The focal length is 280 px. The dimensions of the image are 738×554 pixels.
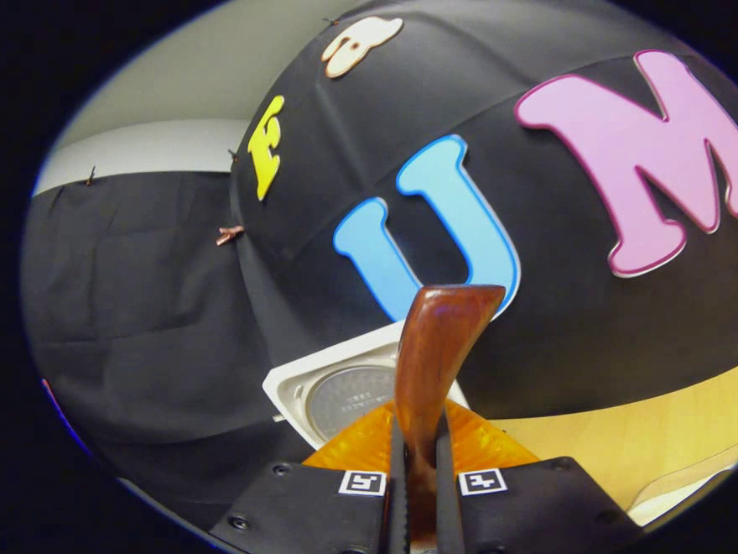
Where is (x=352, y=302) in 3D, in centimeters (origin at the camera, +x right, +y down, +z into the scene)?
(-3.5, 6.1, 56.2)

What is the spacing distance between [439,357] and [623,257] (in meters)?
0.34

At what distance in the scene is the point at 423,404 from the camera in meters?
0.09

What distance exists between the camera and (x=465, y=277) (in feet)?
1.25

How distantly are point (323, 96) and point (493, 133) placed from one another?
40.6 centimetres

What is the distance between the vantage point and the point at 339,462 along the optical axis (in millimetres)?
79

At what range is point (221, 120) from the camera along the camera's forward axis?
1741 millimetres

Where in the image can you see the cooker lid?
[342, 393]

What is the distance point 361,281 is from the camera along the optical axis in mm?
527

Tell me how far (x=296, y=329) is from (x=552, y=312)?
66.1 centimetres

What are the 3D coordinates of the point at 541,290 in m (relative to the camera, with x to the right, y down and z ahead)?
(0.243, 0.020, 0.323)

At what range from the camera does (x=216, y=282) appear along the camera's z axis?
0.78 m

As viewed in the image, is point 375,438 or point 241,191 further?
point 241,191

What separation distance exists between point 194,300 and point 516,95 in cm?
93.6

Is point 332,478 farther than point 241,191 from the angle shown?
No

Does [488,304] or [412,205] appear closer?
[488,304]

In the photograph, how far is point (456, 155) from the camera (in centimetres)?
33.4

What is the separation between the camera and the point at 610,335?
0.27 m
